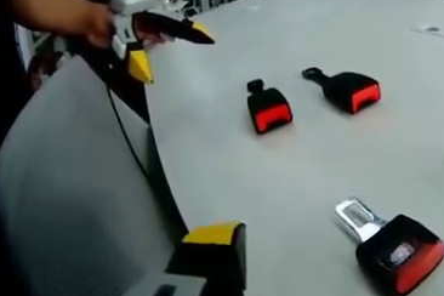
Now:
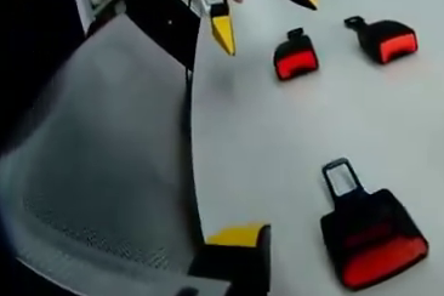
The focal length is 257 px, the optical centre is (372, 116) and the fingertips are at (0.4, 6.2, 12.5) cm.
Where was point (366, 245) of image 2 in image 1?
[400, 260]
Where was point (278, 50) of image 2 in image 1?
[250, 104]
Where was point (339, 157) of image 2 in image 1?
[348, 196]
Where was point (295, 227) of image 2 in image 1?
[324, 261]
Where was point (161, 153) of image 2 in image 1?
[135, 206]
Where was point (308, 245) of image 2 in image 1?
[342, 274]
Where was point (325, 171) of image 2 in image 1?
[338, 209]
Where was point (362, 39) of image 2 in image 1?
[325, 90]
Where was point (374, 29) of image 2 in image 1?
[337, 81]
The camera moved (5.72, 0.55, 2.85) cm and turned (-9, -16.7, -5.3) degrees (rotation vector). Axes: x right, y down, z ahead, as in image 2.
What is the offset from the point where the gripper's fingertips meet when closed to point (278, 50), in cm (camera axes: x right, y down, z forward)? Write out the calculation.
In image 1: (250, 104)
Lens distortion: significant, but it mostly cancels in the depth
With the camera's turn undone = (250, 104) rotated by (9, 16.7, 5.3) degrees = (334, 58)
Parallax in x = 334 − 278 = 56 px
Pixels from centre = 334 − 372 = -38 px
Depth = (focal length × move right − pixels from centre × move ahead) ÷ parallax = (257 × 5.72 − (-38) × 2.85) ÷ 56 = (1470.04 − (-108.3)) ÷ 56 = 1578.34 ÷ 56 = 28.2 cm
Right of the camera ≈ -11.2 cm
Down from the camera ≈ -7.8 cm
Offset = (right, down, depth) − fingertips = (-11.2, -7.8, 28.2) − (0.4, 6.2, 12.5) = (-11.6, -14.0, 15.7) cm
Would the fingertips close on that exact spot? no
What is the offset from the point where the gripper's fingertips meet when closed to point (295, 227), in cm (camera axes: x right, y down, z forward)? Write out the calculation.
In image 1: (324, 261)
Lens distortion: significant, but it mostly cancels in the depth
With the camera's turn undone = (324, 261) rotated by (9, 16.7, 5.3) degrees = (390, 208)
Parallax in x = 390 − 295 = 95 px
Pixels from centre = 390 − 372 = 18 px
Depth = (focal length × move right − pixels from centre × move ahead) ÷ parallax = (257 × 5.72 − 18 × 2.85) ÷ 95 = (1470.04 − 51.3) ÷ 95 = 1418.74 ÷ 95 = 14.9 cm
Right of the camera ≈ -5.0 cm
Down from the camera ≈ 7.1 cm
Offset = (right, down, depth) − fingertips = (-5.0, 7.1, 14.9) − (0.4, 6.2, 12.5) = (-5.4, 0.9, 2.4) cm
Would the fingertips close on that exact spot? no
